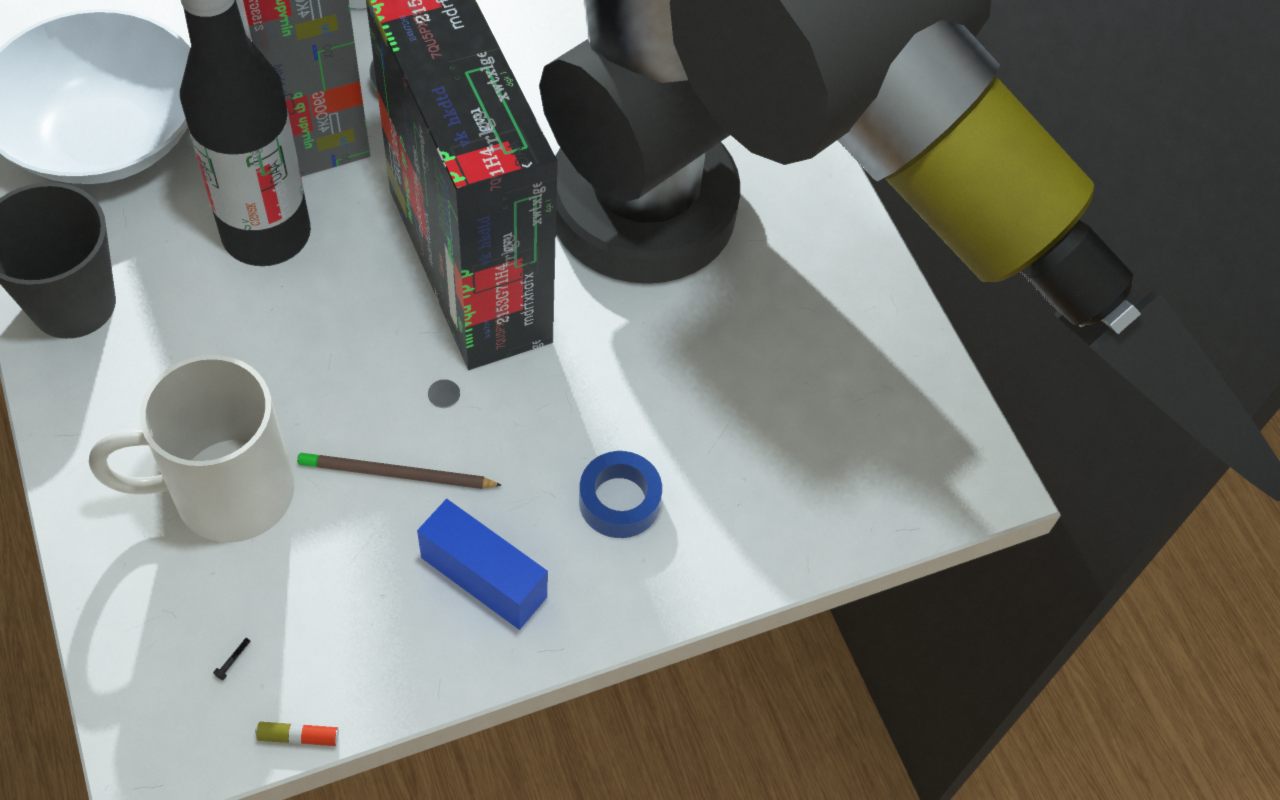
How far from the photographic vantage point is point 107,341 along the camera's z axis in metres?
0.975

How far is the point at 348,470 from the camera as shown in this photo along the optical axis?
0.934 metres

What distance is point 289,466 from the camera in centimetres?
91.5

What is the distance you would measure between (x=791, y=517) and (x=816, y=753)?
0.795 m

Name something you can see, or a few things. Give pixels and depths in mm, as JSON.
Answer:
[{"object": "coin", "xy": [444, 393], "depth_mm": 969}, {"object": "mug", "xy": [205, 428], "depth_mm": 919}]

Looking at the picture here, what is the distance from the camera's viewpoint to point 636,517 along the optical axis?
914 mm

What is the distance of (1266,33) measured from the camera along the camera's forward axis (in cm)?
79.6

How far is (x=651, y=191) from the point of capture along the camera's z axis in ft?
3.210

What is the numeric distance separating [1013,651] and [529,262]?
2.082 feet

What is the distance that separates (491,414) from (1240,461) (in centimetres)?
45.8

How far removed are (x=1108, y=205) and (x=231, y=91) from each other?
21.59 inches

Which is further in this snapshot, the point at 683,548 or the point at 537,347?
the point at 537,347

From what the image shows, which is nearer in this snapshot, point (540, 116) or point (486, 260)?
point (486, 260)

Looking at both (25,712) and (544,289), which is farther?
(25,712)

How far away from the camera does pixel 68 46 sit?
41.83 inches

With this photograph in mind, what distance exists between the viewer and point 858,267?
1042 millimetres

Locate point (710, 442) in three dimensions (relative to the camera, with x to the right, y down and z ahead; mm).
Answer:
(45, 27, 965)

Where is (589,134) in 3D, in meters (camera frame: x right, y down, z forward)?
(-0.031, -0.163, 0.934)
